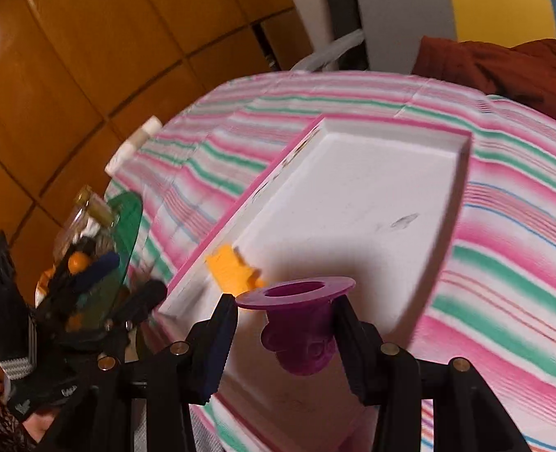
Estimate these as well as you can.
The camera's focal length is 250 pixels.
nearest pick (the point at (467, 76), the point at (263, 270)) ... the point at (263, 270)
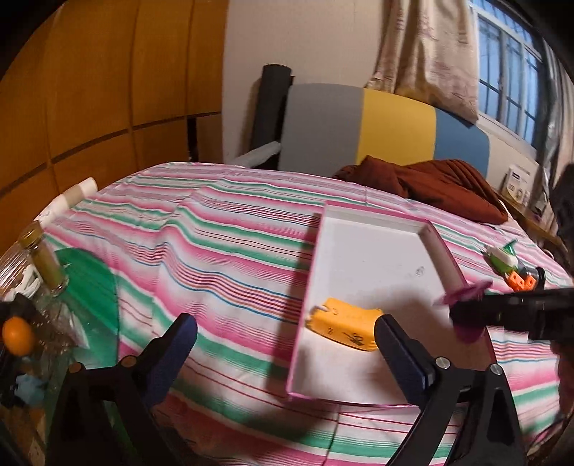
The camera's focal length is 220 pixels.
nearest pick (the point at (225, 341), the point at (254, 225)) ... the point at (225, 341)
